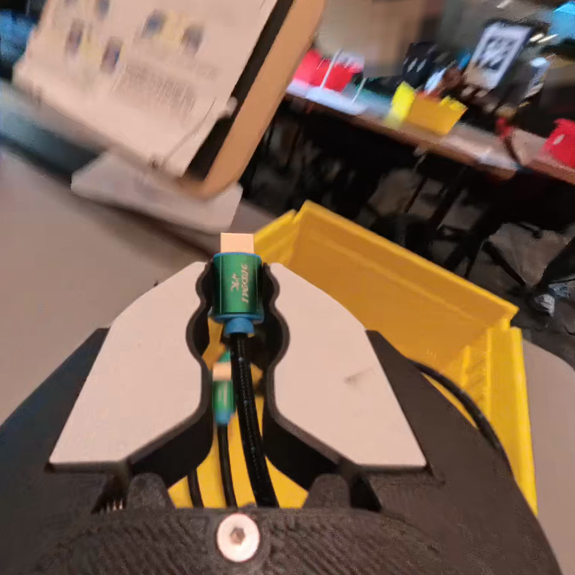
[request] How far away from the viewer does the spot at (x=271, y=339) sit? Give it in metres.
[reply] 0.10 m
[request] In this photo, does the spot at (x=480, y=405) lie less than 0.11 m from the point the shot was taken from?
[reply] no
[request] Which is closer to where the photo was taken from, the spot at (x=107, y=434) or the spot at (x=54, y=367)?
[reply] the spot at (x=107, y=434)
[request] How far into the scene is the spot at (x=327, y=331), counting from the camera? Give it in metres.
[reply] 0.10 m
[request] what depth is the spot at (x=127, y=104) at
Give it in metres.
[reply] 0.36 m
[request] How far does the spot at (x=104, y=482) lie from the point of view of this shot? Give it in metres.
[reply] 0.06 m
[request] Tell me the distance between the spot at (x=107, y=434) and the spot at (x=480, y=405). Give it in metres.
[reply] 0.27 m
